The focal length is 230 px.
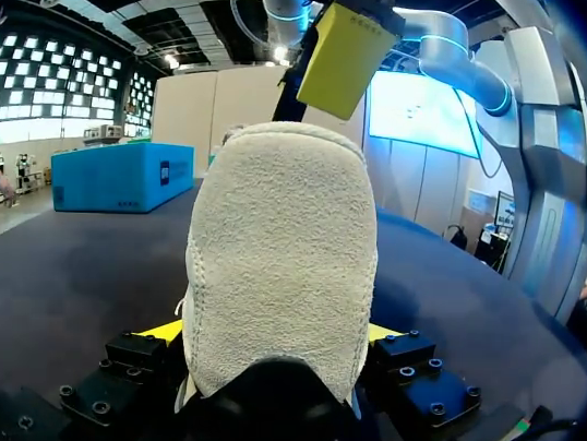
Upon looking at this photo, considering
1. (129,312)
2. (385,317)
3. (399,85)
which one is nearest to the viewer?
(129,312)

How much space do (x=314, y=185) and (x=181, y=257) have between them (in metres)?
0.221

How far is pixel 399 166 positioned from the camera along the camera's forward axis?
2.271 m

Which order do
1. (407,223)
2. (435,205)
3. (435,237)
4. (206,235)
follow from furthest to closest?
1. (435,205)
2. (407,223)
3. (435,237)
4. (206,235)

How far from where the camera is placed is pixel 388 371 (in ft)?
0.217

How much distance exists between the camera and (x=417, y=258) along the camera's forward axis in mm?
319

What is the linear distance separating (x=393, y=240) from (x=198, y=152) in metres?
2.463

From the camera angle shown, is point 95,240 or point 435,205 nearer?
point 95,240

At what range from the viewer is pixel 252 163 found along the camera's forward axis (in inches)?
2.92

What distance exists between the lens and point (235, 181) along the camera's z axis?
0.242ft

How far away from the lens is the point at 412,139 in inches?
67.61

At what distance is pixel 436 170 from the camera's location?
2237mm

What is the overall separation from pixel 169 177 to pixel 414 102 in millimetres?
2012

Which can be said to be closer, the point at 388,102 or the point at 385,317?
the point at 385,317

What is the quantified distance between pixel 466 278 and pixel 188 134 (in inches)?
106.84

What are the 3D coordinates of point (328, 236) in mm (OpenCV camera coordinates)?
(12, 5, 77)

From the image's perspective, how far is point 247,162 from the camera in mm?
74

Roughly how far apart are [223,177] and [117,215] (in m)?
0.432

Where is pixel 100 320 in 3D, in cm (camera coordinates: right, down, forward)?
(-14.3, 7.4, 11.6)

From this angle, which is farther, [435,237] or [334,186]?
[435,237]

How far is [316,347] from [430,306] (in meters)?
0.186

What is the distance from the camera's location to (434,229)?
8.001ft

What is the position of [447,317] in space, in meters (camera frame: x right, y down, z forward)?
(0.155, 0.091, 0.175)
